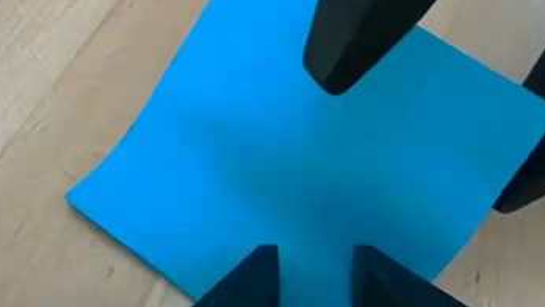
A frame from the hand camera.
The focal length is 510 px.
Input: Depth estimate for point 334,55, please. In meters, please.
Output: 0.080 m or so.
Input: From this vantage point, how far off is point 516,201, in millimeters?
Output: Approximately 108 mm.
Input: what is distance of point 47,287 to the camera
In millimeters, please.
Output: It's about 102 mm away.
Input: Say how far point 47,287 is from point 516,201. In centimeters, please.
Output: My estimate is 10.0 cm.
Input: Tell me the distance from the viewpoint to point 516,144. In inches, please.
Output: Somewhere near 4.1 in.
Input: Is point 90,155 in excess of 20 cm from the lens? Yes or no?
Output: no
